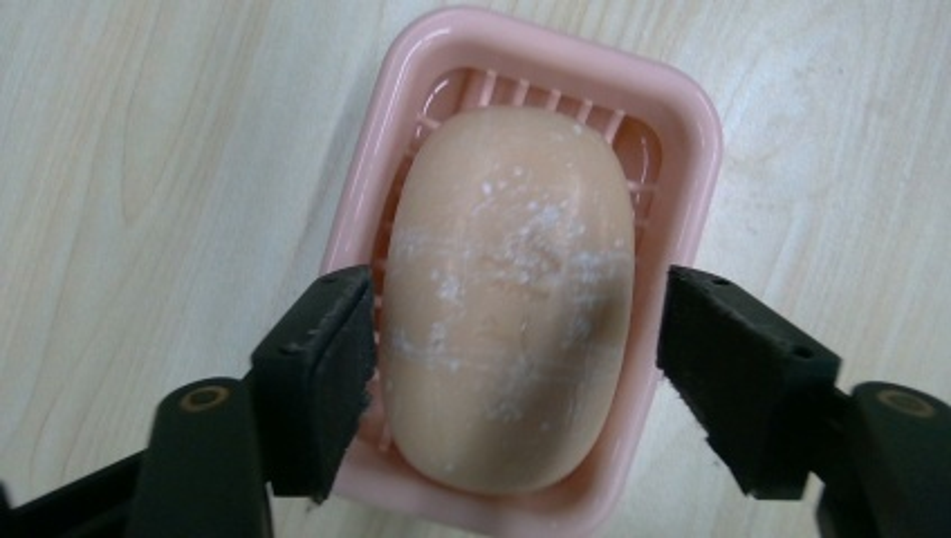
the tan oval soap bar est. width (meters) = 0.056
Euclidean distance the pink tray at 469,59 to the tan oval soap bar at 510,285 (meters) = 0.060
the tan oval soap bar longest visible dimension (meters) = 0.088
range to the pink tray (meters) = 0.122
